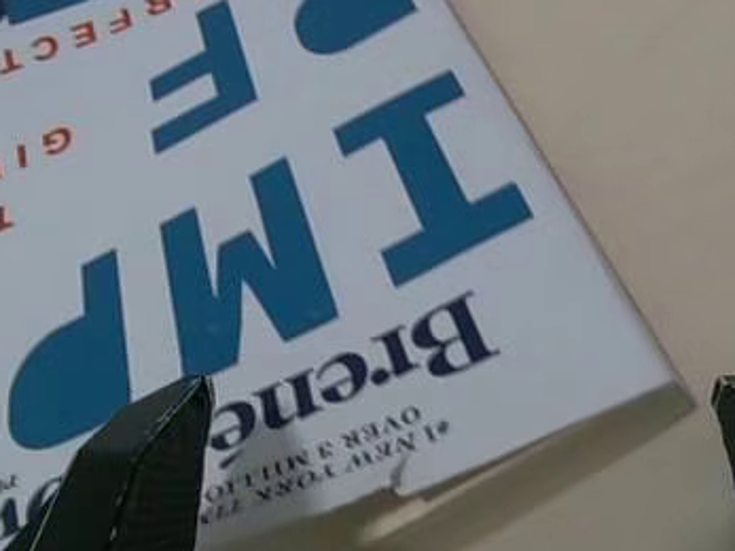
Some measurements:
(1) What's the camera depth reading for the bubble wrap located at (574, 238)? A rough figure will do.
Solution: Not in view.
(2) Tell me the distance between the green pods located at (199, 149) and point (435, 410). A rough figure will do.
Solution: Not in the image.
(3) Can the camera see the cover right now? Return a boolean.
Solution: True
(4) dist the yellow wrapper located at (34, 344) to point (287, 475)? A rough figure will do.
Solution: Yellow wrapper not visible.
